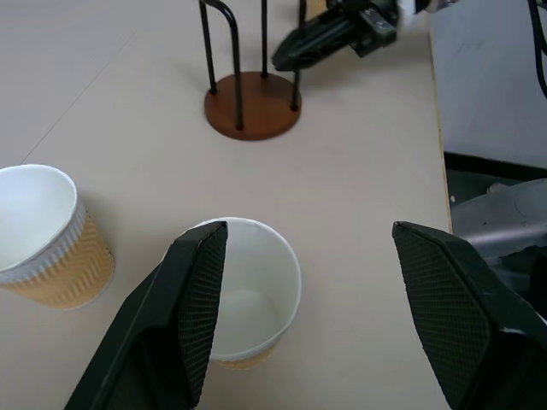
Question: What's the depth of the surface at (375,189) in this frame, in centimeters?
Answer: roughly 30.1 cm

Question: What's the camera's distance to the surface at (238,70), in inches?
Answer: roughly 12.1 in

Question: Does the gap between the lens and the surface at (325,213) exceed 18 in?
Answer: no

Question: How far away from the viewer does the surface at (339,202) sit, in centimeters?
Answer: roughly 29.3 cm

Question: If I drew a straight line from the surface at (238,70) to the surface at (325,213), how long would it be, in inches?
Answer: roughly 6.0 in

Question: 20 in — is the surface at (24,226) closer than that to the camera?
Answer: yes

